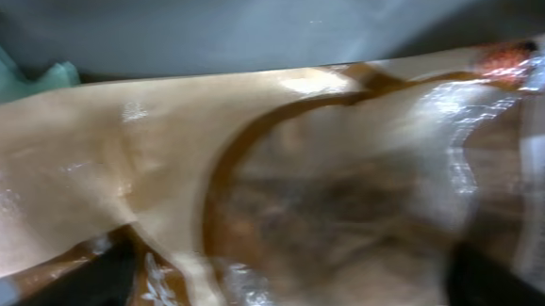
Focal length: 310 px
the spot at pixel (146, 38) z-depth = 8.2 centimeters
the spot at pixel (396, 61) to the spot at pixel (150, 70) dist = 7.5 centimeters
measured depth of the spot at pixel (396, 61) = 9.6 centimeters
distance from camera to the spot at pixel (92, 84) = 8.8 centimeters
the spot at pixel (97, 82) camera distance = 8.9 centimeters
sensor-to-spot at pixel (150, 70) distance = 8.8 centimeters
Euclidean distance the spot at pixel (146, 38) to the spot at pixel (61, 72) = 2.8 centimeters
camera-to-spot at pixel (61, 72) distance = 8.6 centimeters
